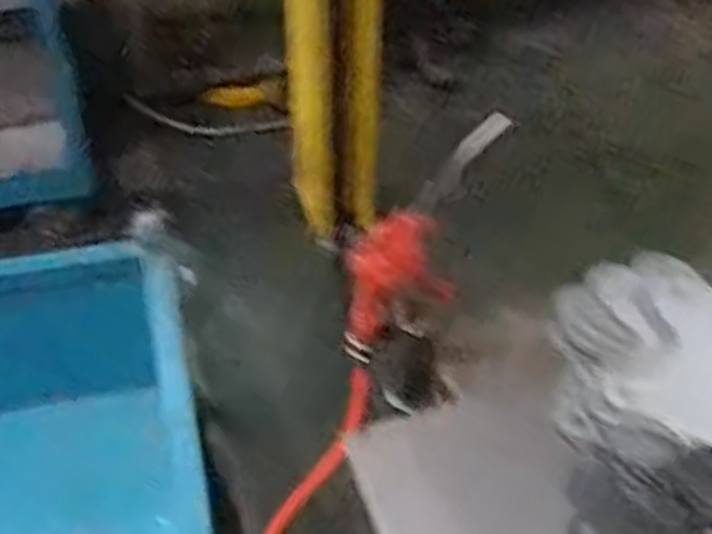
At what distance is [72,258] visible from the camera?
5.436 feet

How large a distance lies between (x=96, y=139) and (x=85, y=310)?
1.034m

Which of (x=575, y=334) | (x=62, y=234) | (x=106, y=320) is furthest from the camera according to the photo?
(x=62, y=234)

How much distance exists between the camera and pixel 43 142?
7.386 ft

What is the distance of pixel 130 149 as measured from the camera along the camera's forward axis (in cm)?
252.9

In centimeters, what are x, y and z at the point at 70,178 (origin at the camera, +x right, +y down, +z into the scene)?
(-70.4, -21.8, 235.4)

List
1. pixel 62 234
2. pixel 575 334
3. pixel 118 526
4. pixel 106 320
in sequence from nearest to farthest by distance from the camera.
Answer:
pixel 575 334, pixel 118 526, pixel 106 320, pixel 62 234

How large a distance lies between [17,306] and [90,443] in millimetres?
281

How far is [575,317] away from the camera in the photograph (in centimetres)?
65.0

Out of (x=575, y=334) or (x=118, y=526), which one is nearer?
(x=575, y=334)

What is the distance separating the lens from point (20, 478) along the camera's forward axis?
5.263 feet

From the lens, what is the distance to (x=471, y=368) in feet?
2.500

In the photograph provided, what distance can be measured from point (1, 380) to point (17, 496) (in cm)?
21.3

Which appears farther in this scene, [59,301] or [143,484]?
[59,301]

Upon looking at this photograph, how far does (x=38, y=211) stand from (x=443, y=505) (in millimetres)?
1896

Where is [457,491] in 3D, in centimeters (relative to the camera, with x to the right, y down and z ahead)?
(7.2, 15.9, 67.1)

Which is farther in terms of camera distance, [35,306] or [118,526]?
[35,306]

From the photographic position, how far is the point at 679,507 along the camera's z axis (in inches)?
24.53

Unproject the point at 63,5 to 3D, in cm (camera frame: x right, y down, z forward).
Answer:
(-76.0, -67.8, 248.2)

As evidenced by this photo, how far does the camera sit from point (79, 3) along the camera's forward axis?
2484 mm

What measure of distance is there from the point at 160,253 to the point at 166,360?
19.6cm

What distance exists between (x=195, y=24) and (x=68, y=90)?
0.398 metres

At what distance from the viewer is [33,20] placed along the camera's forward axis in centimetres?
249.6
